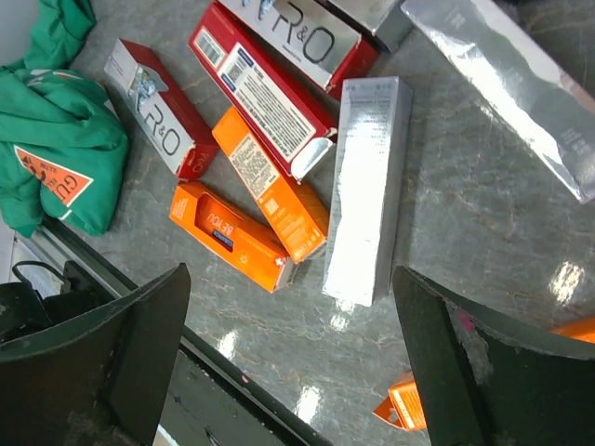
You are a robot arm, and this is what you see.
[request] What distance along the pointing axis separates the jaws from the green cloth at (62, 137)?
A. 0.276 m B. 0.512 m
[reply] A
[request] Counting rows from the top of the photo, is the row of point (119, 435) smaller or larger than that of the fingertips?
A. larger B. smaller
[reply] A
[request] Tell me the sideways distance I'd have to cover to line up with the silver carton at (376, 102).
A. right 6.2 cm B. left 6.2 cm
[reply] A
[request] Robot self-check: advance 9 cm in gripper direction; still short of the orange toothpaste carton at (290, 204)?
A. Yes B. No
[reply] A
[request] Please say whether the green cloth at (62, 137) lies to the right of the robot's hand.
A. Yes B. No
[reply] B
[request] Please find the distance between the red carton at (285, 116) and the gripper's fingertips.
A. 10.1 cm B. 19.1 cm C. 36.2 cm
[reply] B
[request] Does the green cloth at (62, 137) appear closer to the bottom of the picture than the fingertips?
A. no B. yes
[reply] A
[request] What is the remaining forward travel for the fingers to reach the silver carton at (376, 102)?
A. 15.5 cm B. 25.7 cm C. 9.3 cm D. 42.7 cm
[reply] A
